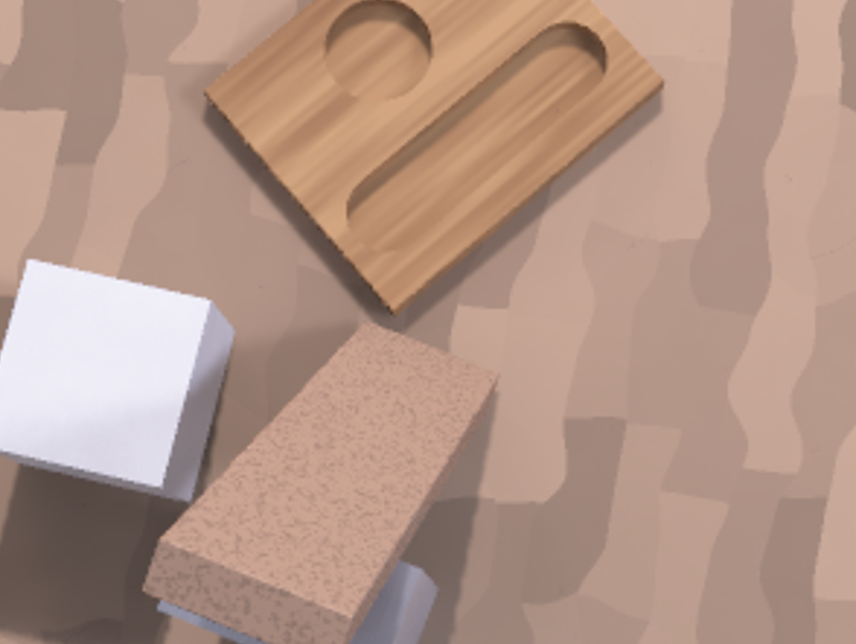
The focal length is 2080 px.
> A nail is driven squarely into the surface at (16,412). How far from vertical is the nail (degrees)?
0
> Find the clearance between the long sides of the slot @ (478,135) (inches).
1.0
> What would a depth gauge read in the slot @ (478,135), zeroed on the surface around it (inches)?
0.3
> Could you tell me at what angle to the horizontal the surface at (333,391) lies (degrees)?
66
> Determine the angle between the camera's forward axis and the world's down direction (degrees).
10
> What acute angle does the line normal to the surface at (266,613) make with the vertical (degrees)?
24
